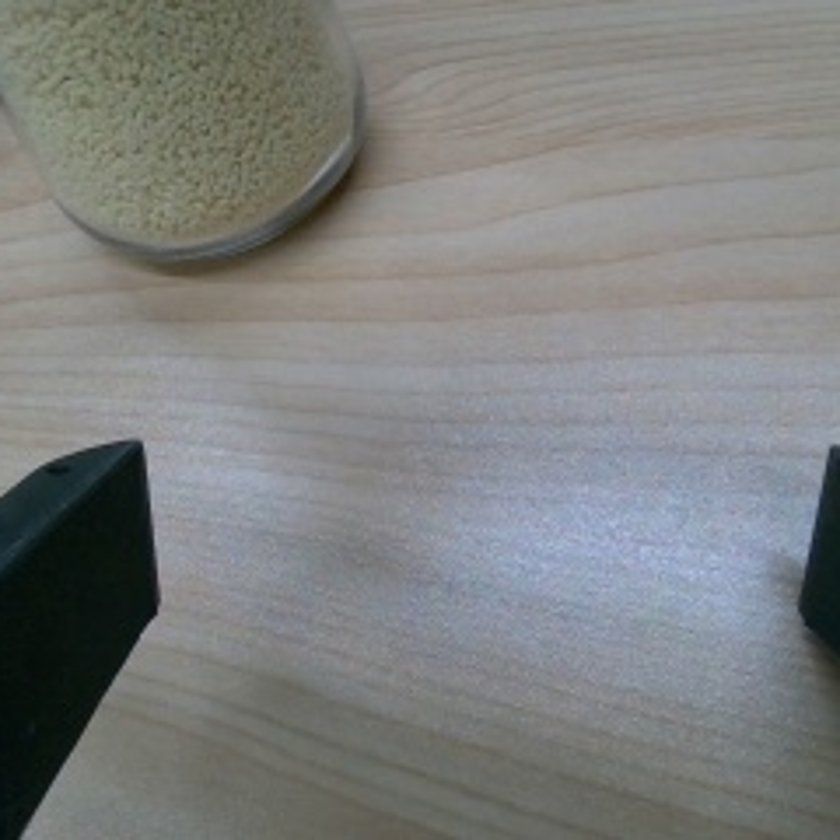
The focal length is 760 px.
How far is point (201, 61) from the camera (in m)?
0.125
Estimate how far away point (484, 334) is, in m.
0.139
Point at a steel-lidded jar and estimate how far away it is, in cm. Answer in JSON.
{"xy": [183, 99], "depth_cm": 12.9}
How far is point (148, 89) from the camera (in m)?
0.126
